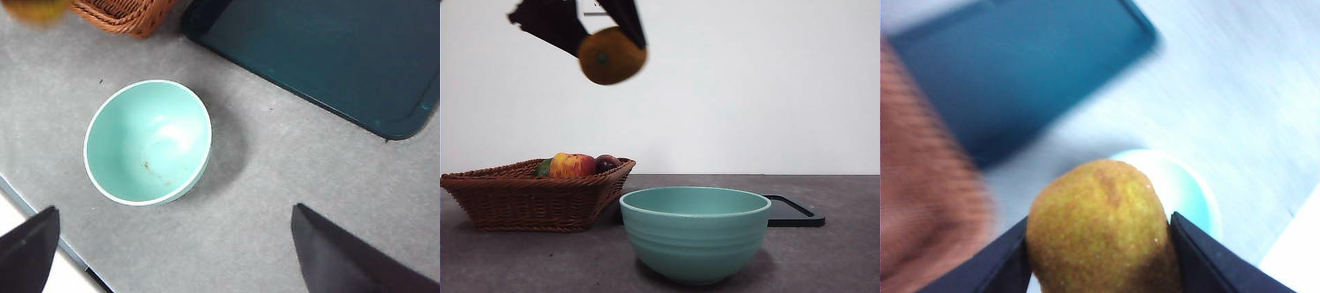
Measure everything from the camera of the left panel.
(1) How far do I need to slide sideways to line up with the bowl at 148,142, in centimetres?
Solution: Roughly 2.9 cm left.
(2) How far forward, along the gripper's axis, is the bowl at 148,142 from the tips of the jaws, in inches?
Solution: Roughly 10.7 in ahead of the tips.
